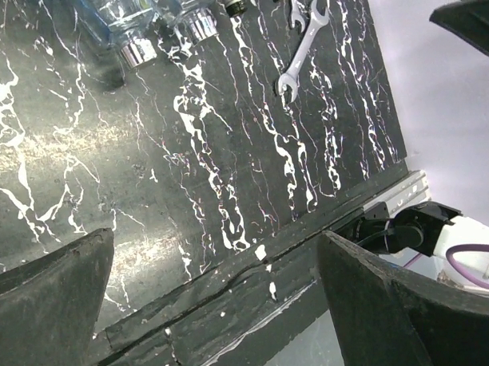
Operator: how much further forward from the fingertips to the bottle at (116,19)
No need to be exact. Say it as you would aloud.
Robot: nine inches
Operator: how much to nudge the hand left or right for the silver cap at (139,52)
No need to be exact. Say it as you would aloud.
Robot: left: three inches
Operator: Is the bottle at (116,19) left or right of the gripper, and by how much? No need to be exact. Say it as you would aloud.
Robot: left: four inches
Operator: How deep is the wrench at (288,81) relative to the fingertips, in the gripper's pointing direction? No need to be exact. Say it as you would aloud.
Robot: sixteen inches
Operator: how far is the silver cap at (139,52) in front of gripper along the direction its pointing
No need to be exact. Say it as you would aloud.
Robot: nine inches
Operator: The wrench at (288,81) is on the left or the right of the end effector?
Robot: right
